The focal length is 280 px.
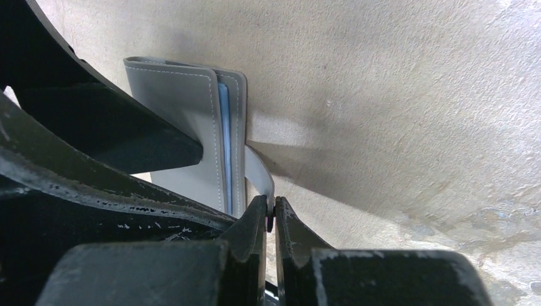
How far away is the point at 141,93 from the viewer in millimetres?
168

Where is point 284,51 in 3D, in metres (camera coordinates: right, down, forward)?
(0.004, -0.051, 0.133)

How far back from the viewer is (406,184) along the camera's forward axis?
0.436 feet

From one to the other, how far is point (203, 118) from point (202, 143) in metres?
0.017

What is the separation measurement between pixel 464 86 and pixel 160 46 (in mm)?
161

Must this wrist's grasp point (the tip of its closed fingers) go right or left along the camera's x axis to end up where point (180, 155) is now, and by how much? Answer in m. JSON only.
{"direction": "left", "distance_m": 0.056}

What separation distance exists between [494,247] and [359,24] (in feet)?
0.385

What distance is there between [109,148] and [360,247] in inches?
5.90

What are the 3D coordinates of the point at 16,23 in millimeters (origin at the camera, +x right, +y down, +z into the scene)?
(-99, -51, 105)

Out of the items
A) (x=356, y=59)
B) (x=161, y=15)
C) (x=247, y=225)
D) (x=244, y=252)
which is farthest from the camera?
(x=161, y=15)

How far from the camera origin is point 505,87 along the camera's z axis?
3.93 inches

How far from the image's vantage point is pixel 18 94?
11.7 cm

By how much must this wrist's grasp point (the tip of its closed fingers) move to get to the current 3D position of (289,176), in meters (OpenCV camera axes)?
(0.010, -0.014, 0.016)

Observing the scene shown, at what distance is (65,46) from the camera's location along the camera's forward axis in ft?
0.394

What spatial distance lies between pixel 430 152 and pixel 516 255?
61 millimetres

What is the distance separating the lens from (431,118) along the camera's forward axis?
11.6 cm

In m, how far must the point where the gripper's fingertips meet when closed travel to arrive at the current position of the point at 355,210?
0.046

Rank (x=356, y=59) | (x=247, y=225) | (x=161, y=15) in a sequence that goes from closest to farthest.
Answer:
(x=247, y=225)
(x=356, y=59)
(x=161, y=15)

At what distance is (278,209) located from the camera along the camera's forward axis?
119mm

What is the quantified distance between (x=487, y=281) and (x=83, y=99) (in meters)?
0.213

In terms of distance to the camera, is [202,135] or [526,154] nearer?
[526,154]

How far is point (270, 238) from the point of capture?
8.8 centimetres

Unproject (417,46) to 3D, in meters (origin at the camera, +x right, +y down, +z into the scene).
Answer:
(0.055, -0.043, 0.107)

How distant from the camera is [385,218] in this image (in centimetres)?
14.6

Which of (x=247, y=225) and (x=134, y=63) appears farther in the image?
(x=134, y=63)

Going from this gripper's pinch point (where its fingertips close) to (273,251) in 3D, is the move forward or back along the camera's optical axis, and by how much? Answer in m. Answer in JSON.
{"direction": "back", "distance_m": 0.052}

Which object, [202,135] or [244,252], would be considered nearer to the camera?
[244,252]
